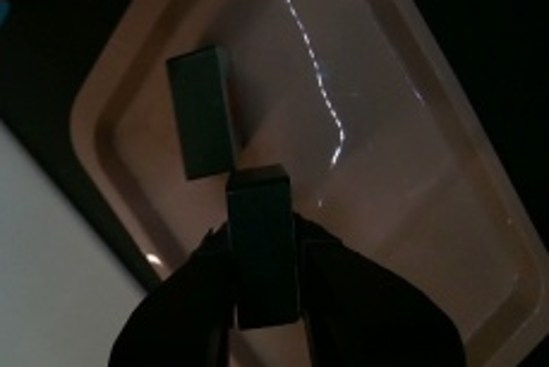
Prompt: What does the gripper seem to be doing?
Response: It seems to be picking up or placing a dark rectangular block.

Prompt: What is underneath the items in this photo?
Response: A shallow, pinkish-brown tray

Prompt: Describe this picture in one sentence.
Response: In a dimly lit scene, a black gripper holds a dark green block over a shiny pinkish tray, with a similar block nearby.

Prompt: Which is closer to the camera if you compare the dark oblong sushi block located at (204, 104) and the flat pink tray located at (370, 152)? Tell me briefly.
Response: The dark oblong sushi block is closer to the camera.

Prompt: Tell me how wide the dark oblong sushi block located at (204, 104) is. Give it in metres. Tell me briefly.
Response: Best guess: 0.020 m.

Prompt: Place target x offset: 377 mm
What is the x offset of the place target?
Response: 377 mm

